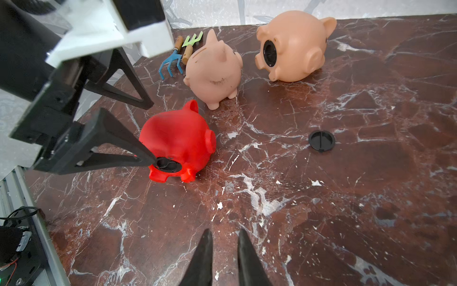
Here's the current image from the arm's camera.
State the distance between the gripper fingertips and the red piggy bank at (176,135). 16.1 cm
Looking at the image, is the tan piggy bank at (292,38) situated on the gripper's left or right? right
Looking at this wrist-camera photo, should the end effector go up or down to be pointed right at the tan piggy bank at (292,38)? up
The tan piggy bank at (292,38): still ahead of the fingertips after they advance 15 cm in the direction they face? yes
